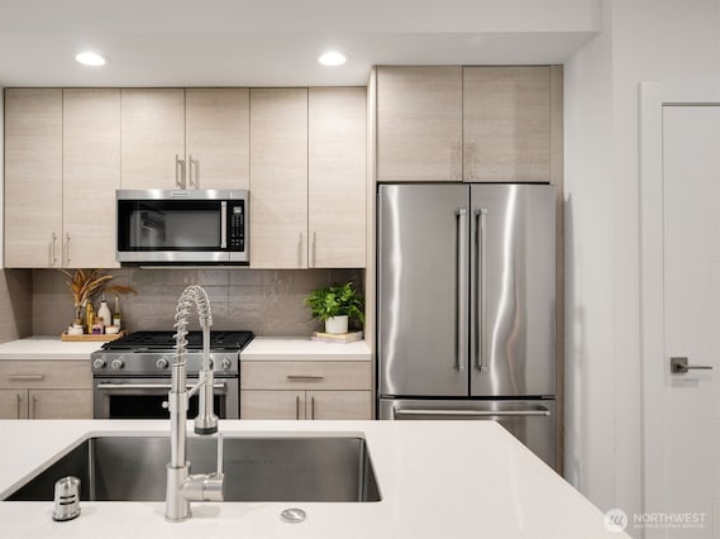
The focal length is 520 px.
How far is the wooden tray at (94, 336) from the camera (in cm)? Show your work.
Edges: (60, 337), (126, 334)
Actual size ≈ 40.1 cm
Size in the image = √((126 − 60)² + (337 − 334)²) = 66 px
Depth = focal length × actual size ÷ size in the image = 520 × 40.1 ÷ 66 = 315.9 cm
